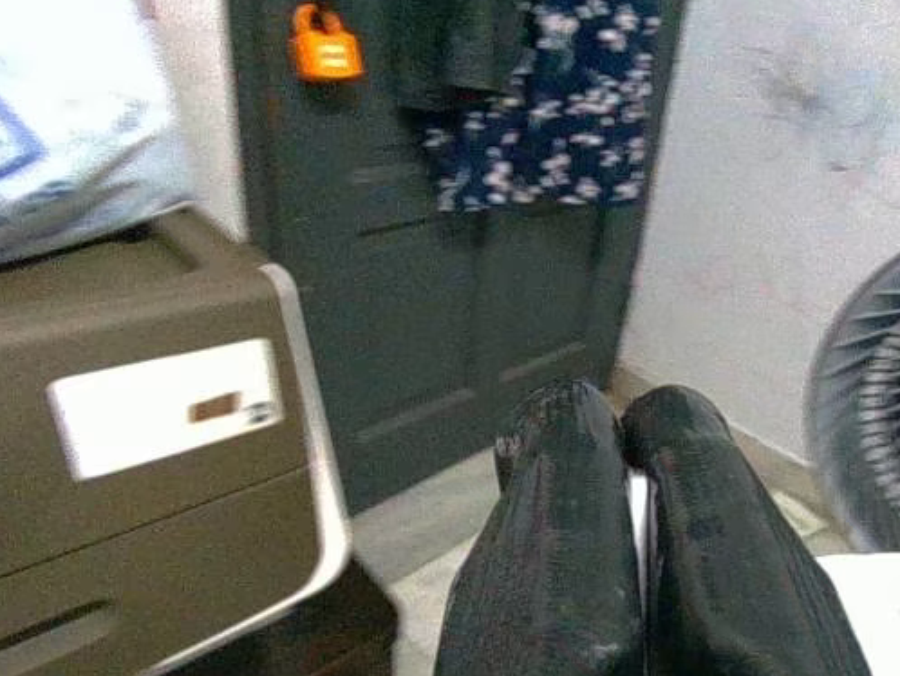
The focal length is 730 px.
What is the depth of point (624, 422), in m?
0.095
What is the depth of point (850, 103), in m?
1.188
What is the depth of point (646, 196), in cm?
147.8
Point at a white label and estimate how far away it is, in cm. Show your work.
Location: (136, 414)
Edges: (157, 358), (176, 452)
Span in the image = sqrt((176 - 157)^2 + (452 - 358)^2) = 96 px
True span ≈ 5.1 cm
Distance from the camera = focal length * true span / span in the image = 730 * 5.1 / 96 = 38.8 cm
